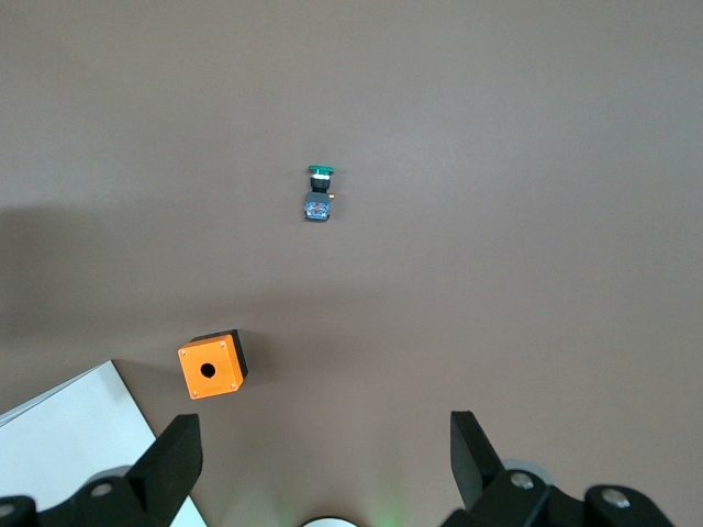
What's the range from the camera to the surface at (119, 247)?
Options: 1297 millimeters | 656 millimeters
656 millimeters
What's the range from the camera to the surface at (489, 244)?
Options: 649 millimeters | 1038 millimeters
649 millimeters
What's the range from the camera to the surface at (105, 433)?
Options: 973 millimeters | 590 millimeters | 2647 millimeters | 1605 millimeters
590 millimeters
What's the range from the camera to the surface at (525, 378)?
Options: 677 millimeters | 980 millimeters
677 millimeters
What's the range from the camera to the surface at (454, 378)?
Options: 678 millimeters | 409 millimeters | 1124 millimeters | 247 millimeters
678 millimeters
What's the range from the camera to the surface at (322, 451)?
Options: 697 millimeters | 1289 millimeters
697 millimeters
